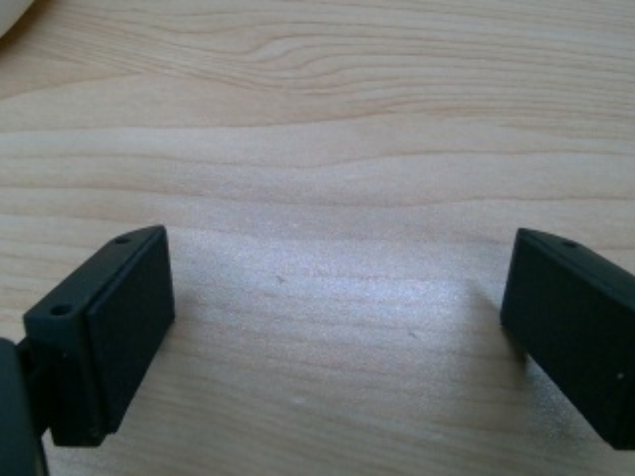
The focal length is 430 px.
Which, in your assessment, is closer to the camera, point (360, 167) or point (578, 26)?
point (360, 167)

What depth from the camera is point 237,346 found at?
0.317ft

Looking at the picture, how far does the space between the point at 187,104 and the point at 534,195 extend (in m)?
0.10

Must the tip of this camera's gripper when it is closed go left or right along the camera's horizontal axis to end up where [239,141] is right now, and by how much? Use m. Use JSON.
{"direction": "left", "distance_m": 0.027}

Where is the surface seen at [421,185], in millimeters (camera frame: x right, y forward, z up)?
(28, 118, 14)

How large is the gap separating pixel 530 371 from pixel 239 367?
0.211 feet

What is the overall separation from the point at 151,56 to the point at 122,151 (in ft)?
0.13

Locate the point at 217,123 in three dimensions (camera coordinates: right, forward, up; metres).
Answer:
(-0.030, 0.126, 0.034)

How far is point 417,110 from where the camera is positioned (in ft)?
0.43

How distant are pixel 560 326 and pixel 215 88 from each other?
0.366 ft

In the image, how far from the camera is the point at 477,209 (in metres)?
0.12

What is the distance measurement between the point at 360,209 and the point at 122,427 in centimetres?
7.5

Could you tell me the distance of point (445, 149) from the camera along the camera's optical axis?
0.407 feet

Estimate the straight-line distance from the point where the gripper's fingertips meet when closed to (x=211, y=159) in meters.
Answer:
0.04

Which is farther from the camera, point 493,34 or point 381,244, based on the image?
point 493,34

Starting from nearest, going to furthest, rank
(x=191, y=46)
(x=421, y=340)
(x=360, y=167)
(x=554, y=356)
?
(x=554, y=356) < (x=421, y=340) < (x=360, y=167) < (x=191, y=46)

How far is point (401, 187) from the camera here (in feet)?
0.39

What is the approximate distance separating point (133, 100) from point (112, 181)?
0.03 meters

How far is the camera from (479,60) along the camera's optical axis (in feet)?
0.46

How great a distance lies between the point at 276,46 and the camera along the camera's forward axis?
0.14 meters

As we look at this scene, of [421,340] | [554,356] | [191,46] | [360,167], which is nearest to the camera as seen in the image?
[554,356]

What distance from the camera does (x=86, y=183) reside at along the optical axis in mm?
115

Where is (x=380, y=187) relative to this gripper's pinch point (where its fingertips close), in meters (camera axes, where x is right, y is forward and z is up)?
(0.012, 0.005, 0.020)

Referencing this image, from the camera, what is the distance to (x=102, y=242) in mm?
107

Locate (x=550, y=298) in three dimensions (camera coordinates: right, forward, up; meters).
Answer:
(0.041, 0.077, -0.011)

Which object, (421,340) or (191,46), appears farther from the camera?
(191,46)

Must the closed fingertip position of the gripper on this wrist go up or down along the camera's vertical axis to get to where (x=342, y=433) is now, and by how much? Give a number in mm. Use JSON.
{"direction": "down", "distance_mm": 34}
